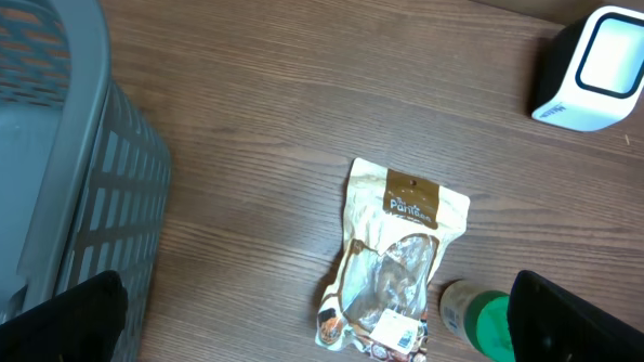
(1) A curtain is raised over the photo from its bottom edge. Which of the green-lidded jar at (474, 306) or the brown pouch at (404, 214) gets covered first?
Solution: the green-lidded jar
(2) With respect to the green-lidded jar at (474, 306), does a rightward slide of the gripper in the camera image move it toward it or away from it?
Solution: toward it
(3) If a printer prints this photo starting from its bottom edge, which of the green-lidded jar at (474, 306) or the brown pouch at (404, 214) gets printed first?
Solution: the green-lidded jar
